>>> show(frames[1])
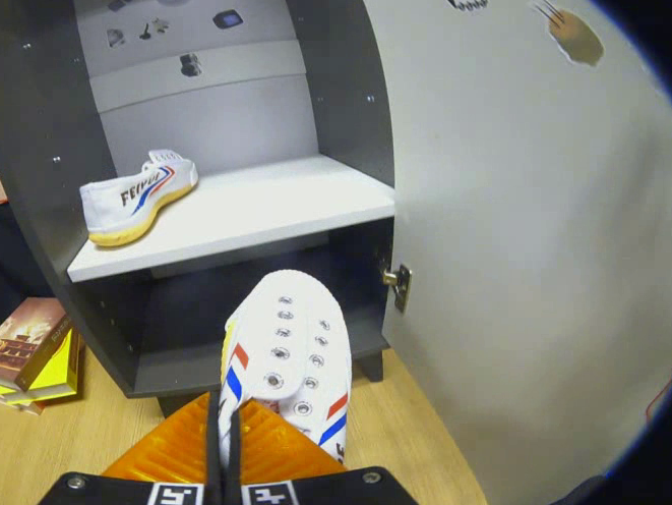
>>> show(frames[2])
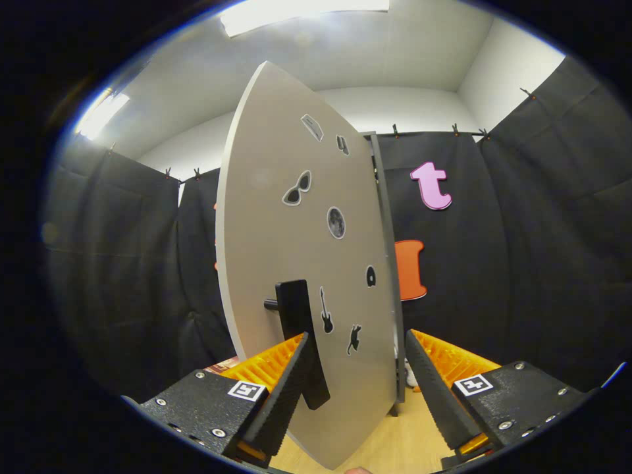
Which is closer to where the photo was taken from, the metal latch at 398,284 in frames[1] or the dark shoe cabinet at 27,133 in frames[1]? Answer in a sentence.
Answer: Comparing how far the metal latch at 398,284 in frames[1] and the dark shoe cabinet at 27,133 in frames[1] are from the camera, the nearer is the dark shoe cabinet.
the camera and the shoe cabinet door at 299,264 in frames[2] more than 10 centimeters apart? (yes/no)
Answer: Yes.
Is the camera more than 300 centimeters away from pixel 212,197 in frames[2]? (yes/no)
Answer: No.
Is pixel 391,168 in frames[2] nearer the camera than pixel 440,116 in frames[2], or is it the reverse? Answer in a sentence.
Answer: Looking at pixel 391,168 in frames[2] and pixel 440,116 in frames[2], what sits nearer the lens is pixel 391,168 in frames[2].
